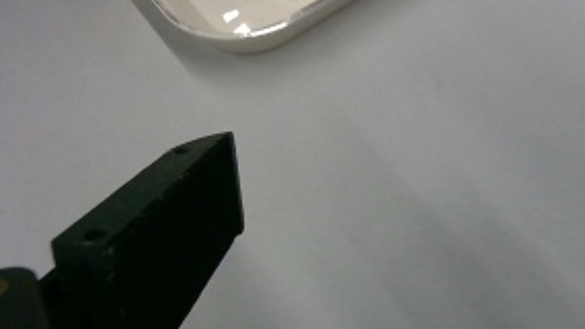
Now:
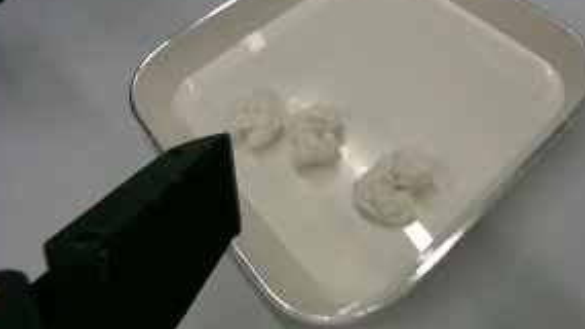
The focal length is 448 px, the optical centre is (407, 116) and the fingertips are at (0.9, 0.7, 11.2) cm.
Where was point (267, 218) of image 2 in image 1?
out of view
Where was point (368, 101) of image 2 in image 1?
out of view
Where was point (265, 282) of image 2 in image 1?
[166, 8]
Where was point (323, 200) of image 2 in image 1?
out of view
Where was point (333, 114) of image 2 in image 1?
out of view
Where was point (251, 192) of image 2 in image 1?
out of view
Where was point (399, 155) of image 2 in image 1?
out of view
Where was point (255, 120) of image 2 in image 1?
out of view
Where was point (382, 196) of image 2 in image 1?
out of view
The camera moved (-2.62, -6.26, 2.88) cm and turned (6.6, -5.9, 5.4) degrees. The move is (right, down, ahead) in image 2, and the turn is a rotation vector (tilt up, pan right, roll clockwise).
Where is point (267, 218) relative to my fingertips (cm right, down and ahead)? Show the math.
Match in image 1: out of view, so can't triangulate
Depth by eye ≈ 16.3 cm
Right of the camera = (x - centre x) · depth / focal length = (267 - 407) · 16.3 / 448 = -5.1 cm
Down from the camera = (y - centre y) · depth / focal length = (218 - 116) · 16.3 / 448 = 3.7 cm
Offset = (right, down, depth) - fingertips = (-5.1, 3.7, 16.3) - (0.9, 0.7, 11.2) = (-6.0, 3.0, 5.1) cm
Between the fingers? no
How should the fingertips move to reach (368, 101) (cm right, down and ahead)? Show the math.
Match in image 1: out of view, so can't triangulate
Depth by eye ≈ 19.0 cm
Right of the camera = (x - centre x) · depth / focal length = (368 - 407) · 19.0 / 448 = -1.7 cm
Down from the camera = (y - centre y) · depth / focal length = (101 - 116) · 19.0 / 448 = -0.6 cm
Offset = (right, down, depth) - fingertips = (-1.7, -0.6, 19.0) - (0.9, 0.7, 11.2) = (-2.6, -1.3, 7.8) cm
Between the fingers? no
